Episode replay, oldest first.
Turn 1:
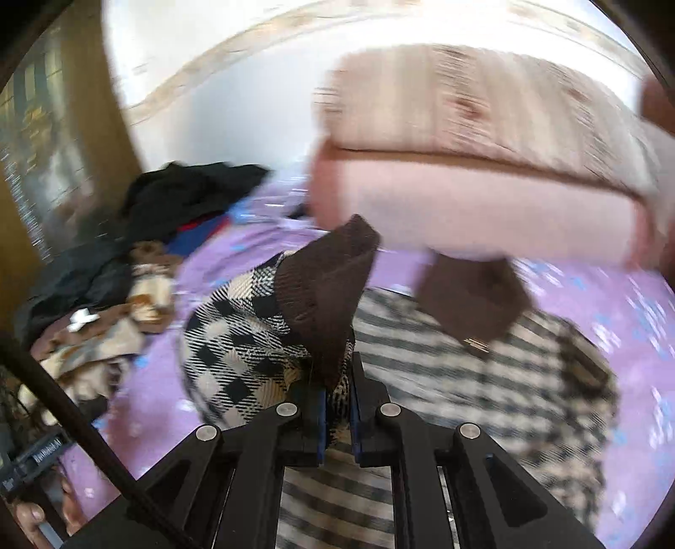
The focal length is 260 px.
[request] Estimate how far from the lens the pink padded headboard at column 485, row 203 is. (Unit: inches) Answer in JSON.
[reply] {"value_in": 14.7}
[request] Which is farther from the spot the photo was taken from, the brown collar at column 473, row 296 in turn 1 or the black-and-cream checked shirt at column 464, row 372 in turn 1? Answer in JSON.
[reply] {"value": "brown collar"}
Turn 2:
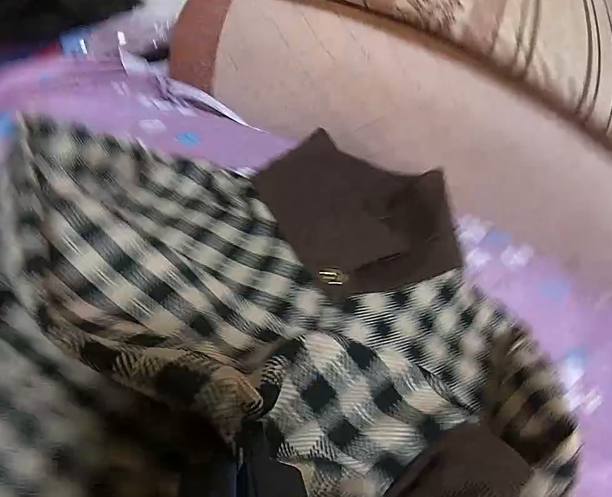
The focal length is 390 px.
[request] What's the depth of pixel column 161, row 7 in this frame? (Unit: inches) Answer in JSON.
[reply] {"value_in": 22.2}
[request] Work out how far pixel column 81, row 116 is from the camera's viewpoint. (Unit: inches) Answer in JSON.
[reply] {"value_in": 15.4}
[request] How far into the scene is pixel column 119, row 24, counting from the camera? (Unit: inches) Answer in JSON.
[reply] {"value_in": 20.8}
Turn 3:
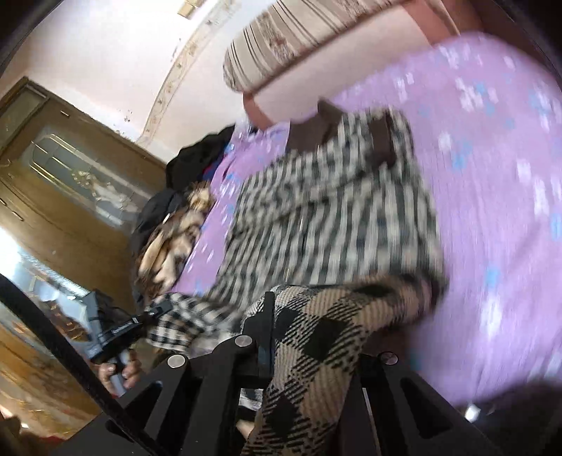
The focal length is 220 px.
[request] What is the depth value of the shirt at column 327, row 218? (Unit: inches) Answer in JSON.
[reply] {"value_in": 11.3}
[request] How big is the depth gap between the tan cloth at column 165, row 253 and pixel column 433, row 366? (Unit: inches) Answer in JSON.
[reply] {"value_in": 20.7}
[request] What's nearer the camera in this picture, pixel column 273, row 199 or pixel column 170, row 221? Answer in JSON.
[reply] {"value": "pixel column 273, row 199"}
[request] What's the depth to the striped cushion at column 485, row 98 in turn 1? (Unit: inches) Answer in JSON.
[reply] {"value_in": 11.7}
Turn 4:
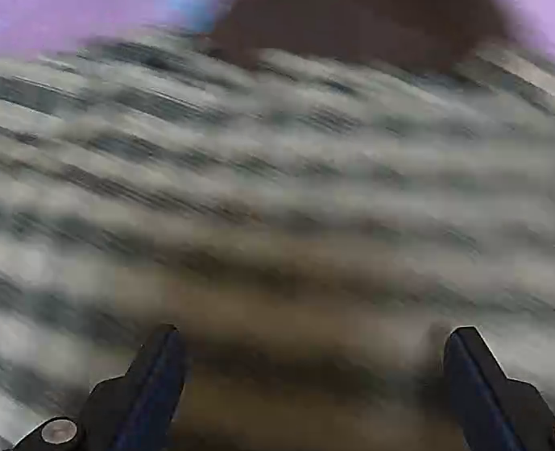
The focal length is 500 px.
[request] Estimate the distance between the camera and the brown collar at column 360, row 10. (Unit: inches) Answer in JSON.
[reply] {"value_in": 9.2}
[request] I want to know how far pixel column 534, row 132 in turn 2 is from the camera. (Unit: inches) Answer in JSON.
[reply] {"value_in": 13.9}
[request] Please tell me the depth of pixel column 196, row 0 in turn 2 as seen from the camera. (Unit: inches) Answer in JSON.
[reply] {"value_in": 16.7}
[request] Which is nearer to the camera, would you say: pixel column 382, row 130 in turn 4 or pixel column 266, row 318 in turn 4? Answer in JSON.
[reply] {"value": "pixel column 266, row 318 in turn 4"}
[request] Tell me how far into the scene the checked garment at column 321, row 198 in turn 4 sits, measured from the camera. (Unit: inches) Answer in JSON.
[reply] {"value_in": 7.1}
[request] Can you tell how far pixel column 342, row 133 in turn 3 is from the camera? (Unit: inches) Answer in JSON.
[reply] {"value_in": 14.0}
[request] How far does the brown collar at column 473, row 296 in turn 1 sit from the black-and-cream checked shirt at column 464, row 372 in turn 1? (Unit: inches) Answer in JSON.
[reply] {"value_in": 4.5}
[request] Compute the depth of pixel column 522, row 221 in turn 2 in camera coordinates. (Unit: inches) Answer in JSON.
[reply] {"value_in": 15.5}
